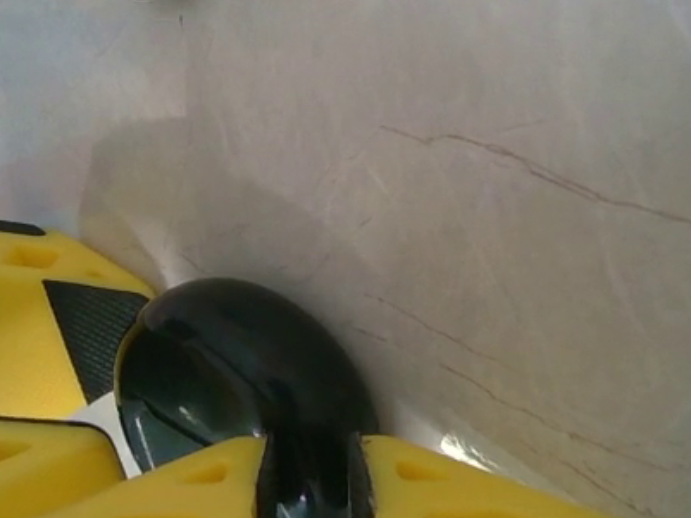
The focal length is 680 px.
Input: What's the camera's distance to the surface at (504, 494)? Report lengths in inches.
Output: 2.9 inches.
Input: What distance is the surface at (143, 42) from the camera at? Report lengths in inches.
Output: 4.3 inches.
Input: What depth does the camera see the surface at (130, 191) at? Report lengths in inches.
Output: 5.1 inches.
